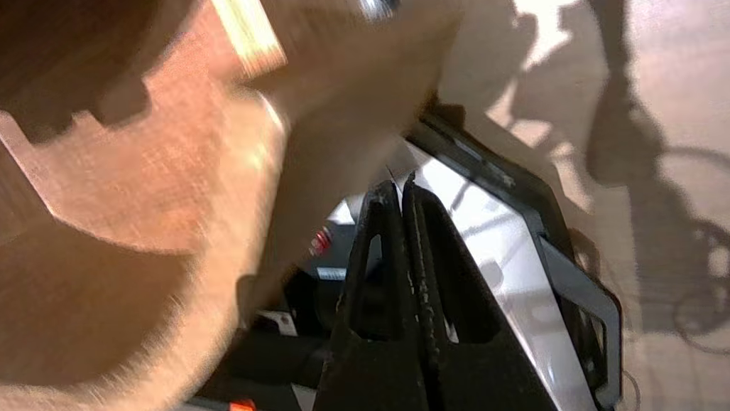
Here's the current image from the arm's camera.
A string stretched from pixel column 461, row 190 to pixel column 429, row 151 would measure 55mm.
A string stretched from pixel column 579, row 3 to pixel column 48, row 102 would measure 668mm.
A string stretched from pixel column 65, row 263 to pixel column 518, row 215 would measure 408mm.
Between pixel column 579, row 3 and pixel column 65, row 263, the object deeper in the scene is pixel column 579, row 3.
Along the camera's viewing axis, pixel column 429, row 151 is 483mm out.
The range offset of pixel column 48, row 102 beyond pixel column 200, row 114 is 36mm.
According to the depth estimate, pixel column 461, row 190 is 495mm from the camera.
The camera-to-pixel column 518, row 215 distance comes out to 488mm.
